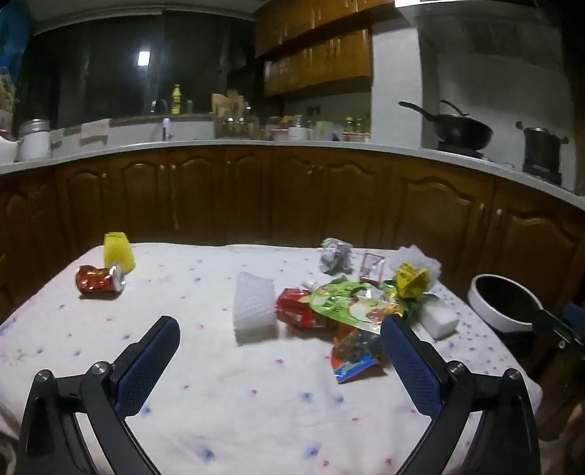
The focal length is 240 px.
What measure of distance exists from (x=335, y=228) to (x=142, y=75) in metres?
2.000

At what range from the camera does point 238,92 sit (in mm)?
1971

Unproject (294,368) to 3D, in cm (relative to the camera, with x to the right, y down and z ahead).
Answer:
(0.4, 15.1, 25.4)

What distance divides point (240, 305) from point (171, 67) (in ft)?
7.363

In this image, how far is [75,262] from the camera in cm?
40.8

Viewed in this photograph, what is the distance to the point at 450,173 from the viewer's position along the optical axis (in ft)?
2.420

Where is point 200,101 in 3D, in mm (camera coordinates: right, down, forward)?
(-779, -1202, 1772)

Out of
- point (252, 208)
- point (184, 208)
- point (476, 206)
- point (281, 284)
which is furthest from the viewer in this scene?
point (252, 208)

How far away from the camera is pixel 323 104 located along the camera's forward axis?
188.9 centimetres

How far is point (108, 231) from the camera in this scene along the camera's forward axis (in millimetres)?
1119

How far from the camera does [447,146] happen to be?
2.927 feet

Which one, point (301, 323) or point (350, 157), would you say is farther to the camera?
point (350, 157)

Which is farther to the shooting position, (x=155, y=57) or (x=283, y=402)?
(x=155, y=57)

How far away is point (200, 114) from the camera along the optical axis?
1.700 m

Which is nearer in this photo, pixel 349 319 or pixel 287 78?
pixel 349 319

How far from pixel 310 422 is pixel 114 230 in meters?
1.439

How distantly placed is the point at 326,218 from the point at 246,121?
3.642 ft

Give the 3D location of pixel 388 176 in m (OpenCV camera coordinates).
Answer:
(0.412, -0.264, 0.967)

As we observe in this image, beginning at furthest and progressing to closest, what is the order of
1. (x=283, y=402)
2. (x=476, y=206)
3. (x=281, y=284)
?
(x=476, y=206) → (x=281, y=284) → (x=283, y=402)

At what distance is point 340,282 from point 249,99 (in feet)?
7.361

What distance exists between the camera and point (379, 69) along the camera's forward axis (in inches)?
44.90

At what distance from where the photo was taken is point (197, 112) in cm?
175.7

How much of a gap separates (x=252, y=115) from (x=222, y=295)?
2.008m
